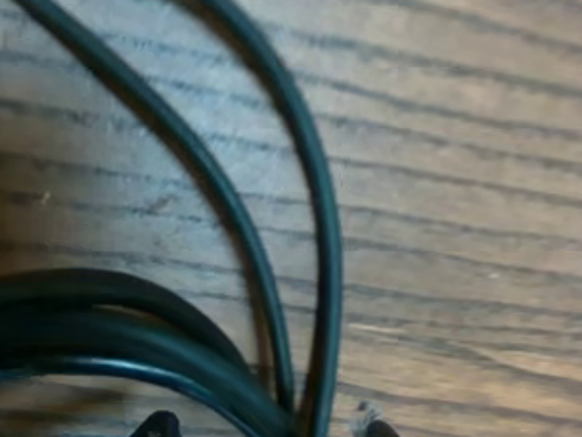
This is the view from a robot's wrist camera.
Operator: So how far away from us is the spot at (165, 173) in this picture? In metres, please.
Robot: ~0.109 metres
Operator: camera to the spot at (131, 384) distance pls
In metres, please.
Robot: ~0.109 metres
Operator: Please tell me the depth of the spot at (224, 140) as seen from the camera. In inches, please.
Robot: ~4.4 inches
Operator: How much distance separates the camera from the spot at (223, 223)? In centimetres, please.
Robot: ~11.3 centimetres
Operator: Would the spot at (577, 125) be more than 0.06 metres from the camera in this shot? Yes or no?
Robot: Yes
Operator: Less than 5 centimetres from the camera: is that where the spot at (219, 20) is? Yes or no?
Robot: No
